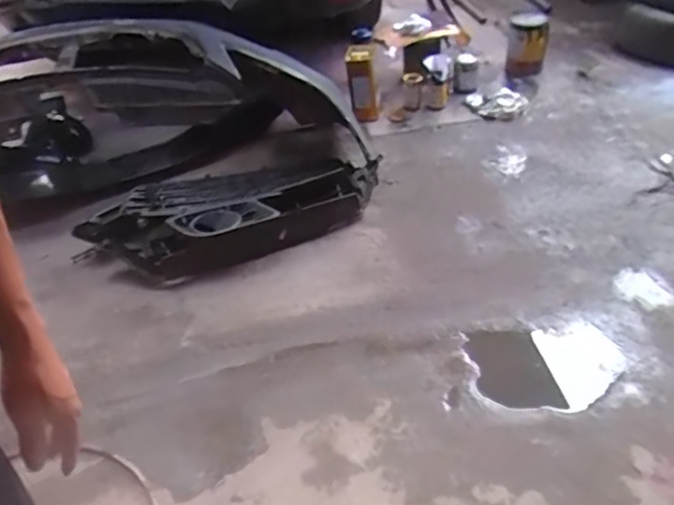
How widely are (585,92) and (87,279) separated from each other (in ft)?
6.105

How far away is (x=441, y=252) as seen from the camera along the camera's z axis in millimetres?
1735

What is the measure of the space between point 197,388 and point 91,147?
115.4cm

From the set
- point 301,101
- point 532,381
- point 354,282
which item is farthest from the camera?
point 301,101

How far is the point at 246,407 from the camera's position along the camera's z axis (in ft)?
4.697

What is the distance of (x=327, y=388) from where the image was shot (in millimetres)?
1429

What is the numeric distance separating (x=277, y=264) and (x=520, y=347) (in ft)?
2.382

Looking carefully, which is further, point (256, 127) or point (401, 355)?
point (256, 127)

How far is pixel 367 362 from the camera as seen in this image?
1448 millimetres

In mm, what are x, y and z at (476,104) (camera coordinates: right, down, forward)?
(526, -558, 2225)

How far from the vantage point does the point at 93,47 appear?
5.844 feet

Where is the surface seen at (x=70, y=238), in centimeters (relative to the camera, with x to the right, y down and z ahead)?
(-76.6, -4.2, 170.3)

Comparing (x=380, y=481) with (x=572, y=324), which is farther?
(x=572, y=324)

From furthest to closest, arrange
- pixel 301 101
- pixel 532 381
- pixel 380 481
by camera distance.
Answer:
1. pixel 301 101
2. pixel 532 381
3. pixel 380 481

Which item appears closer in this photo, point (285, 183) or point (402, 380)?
point (402, 380)

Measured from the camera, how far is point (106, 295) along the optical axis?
5.468 feet

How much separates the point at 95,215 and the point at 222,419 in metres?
0.722

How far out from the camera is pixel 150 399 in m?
1.477

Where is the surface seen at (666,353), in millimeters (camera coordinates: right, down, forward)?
(774, 238, 1388)

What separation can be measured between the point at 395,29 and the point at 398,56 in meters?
0.115

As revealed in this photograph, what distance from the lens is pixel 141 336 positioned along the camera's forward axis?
5.258ft

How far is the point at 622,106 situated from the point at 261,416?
65.40 inches

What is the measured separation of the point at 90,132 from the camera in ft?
7.149
